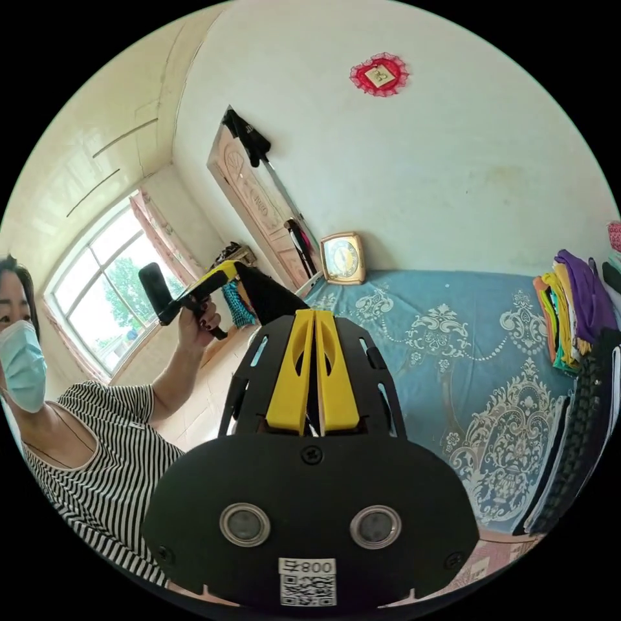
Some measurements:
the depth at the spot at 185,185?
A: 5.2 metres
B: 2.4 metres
B

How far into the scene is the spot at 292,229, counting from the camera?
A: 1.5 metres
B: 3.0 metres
A

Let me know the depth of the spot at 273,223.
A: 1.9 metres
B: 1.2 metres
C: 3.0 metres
A

